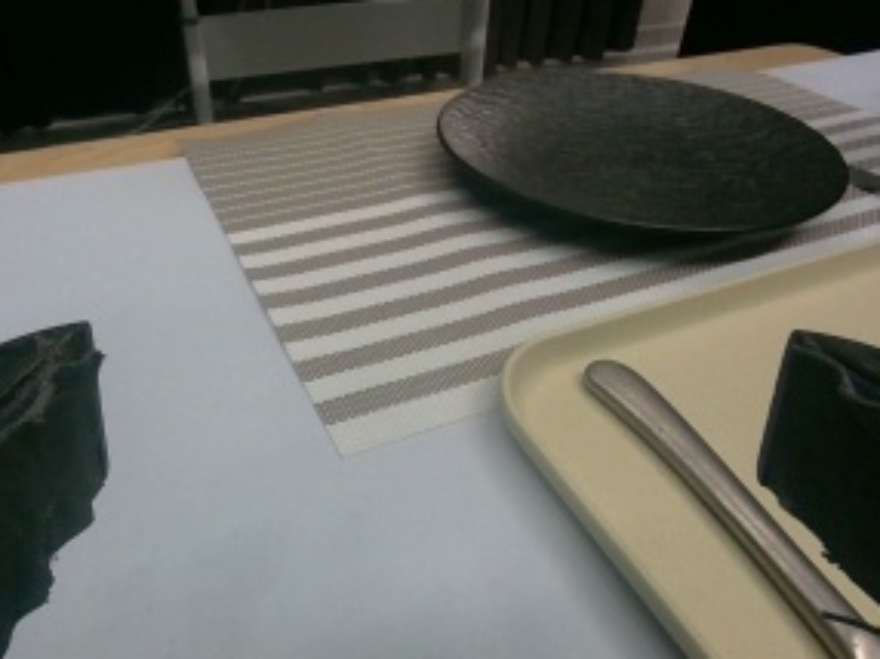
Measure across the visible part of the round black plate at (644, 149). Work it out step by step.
Real size ≈ 20.1 cm
Edges: (439, 128), (848, 182)
Size in the image = √((848 - 439)² + (182 - 128)²) = 413 px
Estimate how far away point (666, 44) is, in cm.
264.3
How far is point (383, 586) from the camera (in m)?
0.177
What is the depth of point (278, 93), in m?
2.178
